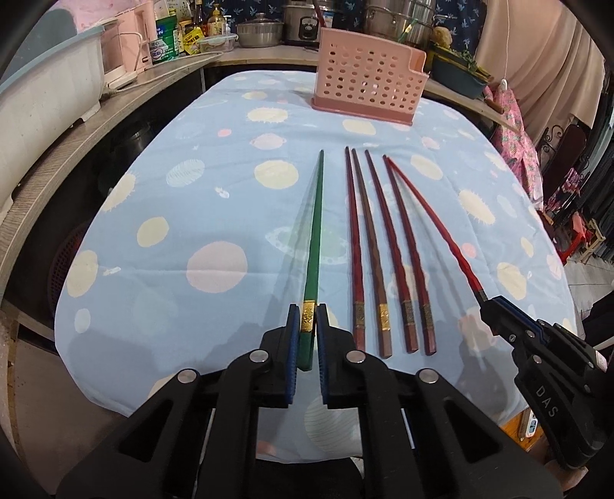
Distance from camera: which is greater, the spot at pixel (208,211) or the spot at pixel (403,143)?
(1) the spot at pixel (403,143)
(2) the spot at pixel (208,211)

1

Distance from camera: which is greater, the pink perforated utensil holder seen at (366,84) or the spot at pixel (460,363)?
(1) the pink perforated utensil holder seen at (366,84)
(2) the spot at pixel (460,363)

1

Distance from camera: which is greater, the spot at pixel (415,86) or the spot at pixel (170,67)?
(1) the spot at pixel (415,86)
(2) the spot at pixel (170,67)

2

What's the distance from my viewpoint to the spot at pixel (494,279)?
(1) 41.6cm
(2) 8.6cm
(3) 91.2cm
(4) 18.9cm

4

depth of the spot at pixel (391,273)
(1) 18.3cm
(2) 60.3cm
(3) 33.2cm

1

